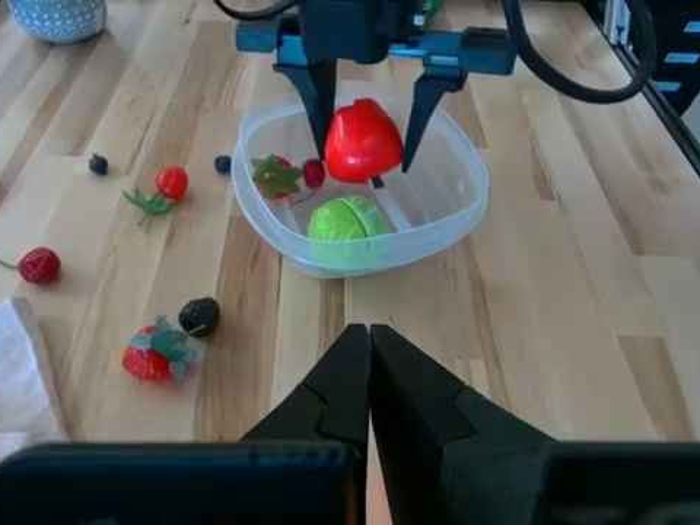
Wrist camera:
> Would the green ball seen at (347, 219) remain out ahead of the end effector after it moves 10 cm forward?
Yes.
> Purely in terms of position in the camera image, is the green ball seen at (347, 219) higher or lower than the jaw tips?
Higher.
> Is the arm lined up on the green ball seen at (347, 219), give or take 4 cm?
Yes.
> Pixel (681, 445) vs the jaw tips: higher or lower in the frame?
Lower.
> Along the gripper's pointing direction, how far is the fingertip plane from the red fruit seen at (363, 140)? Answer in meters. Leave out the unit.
0.220
